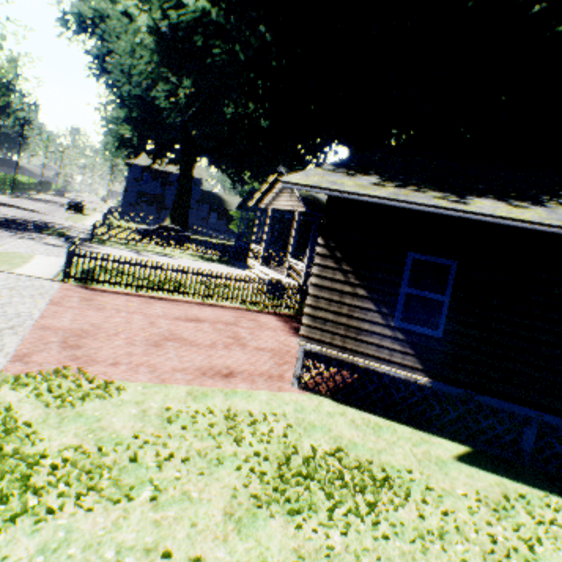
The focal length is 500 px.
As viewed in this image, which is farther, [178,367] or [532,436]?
[178,367]

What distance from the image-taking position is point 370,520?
6.70 metres

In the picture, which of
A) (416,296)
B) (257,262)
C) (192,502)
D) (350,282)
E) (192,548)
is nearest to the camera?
(192,548)

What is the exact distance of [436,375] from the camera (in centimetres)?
1013

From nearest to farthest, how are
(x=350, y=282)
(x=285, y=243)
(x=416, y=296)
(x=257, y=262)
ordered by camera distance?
1. (x=350, y=282)
2. (x=416, y=296)
3. (x=257, y=262)
4. (x=285, y=243)

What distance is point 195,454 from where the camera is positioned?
7.73m

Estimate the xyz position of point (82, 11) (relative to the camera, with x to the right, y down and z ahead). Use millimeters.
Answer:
(-16107, -22200, 42201)

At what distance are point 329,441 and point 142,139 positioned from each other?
53877 millimetres

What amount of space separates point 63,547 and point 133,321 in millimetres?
10036

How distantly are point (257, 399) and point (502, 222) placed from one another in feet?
19.3

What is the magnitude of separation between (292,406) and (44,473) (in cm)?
492

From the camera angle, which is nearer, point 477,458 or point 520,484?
point 520,484

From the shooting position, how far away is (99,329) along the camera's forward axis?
1361 cm

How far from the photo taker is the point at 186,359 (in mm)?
12327

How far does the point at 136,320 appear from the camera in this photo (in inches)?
604

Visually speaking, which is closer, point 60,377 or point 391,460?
point 391,460

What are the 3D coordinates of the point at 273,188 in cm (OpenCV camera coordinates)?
(-34, -545, 2938)

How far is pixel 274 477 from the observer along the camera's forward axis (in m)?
7.35

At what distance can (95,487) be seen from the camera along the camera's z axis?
20.9 feet

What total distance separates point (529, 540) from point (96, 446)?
6154mm

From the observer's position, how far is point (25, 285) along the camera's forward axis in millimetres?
17133

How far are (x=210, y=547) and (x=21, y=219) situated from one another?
41.5 metres

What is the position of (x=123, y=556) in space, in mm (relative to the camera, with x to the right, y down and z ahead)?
(-1537, 2741, 5355)
